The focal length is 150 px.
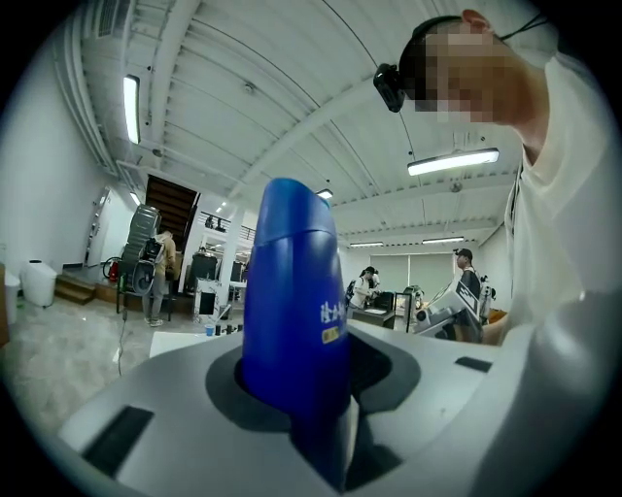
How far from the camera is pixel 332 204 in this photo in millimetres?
3446

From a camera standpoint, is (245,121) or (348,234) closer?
(245,121)

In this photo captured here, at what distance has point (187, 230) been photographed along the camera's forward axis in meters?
3.443

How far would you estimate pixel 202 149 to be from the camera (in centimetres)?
187.6

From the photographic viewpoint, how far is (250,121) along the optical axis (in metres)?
1.469

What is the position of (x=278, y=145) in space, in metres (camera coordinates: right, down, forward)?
(-0.434, -1.420, 1.756)

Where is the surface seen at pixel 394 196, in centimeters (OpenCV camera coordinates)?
(159.9, -98.2, 249.0)

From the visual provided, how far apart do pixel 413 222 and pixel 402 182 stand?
1.809 metres

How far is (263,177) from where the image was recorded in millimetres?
2679

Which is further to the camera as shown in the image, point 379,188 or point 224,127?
point 379,188

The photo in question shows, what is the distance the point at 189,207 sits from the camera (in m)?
3.156

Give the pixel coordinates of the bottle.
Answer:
[292, 290]

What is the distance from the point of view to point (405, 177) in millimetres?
2065

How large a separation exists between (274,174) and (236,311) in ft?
11.444

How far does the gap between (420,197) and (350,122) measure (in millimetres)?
1807

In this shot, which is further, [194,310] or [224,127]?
[194,310]

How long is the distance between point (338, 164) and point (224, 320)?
3730 millimetres

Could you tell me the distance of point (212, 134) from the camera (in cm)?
161.4
